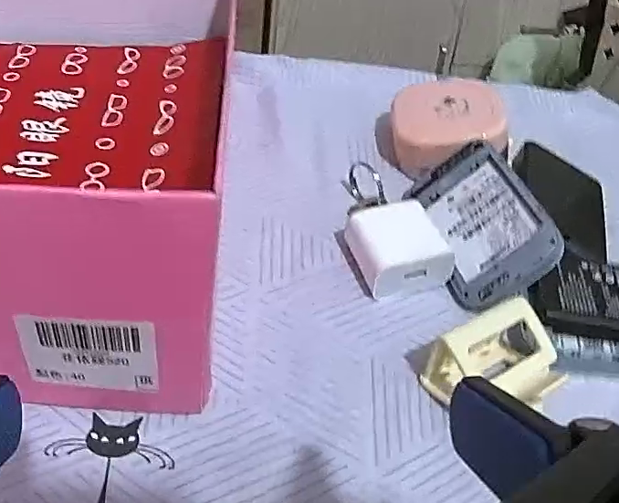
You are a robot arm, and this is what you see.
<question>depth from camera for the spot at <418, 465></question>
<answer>262 mm from the camera.</answer>
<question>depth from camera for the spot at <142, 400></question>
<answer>256 mm from the camera.</answer>
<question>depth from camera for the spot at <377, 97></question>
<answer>466 mm from the camera.</answer>
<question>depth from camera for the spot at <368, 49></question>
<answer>1297 mm from the camera.</answer>
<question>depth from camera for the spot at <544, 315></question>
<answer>321 mm from the camera.</answer>
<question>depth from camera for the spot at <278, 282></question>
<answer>324 mm from the camera.</answer>
